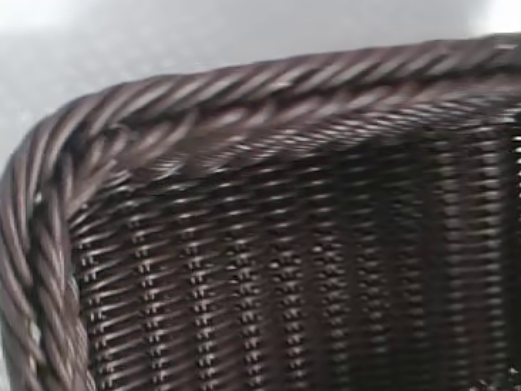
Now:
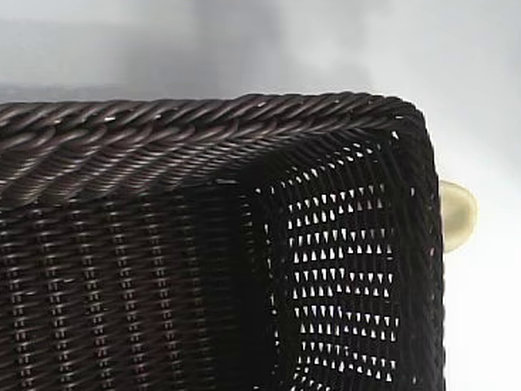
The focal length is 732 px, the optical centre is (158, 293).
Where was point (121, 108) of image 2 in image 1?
[434, 54]
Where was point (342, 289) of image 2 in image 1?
out of view
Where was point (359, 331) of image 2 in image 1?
out of view
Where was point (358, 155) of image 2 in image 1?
out of view
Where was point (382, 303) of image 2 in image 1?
out of view
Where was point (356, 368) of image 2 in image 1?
out of view
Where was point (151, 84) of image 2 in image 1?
out of view
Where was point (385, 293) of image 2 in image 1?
out of view
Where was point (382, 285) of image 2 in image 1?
out of view
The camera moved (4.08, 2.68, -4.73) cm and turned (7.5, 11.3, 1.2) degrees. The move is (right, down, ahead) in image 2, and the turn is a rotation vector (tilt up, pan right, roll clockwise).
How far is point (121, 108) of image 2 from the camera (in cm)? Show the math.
Same point in image 1: (434, 54)
Lens distortion: small
Without the rotation = (434, 54) rotated by (-7.5, -11.3, -1.2) degrees = (269, 162)
Shift in x = 269 - 121 = 148 px
Pixels from centre = 269 - 158 = 111 px
Depth = (focal length * move right - pixels from centre * move ahead) / shift = (732 * 4.08 - 111 * (-4.73)) / 148 = (2986.56 - (-525.03)) / 148 = 3511.59 / 148 = 23.7 cm
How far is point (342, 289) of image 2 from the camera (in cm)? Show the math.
Same point in image 1: out of view, so can't triangulate
Depth by eye ~ 36.1 cm
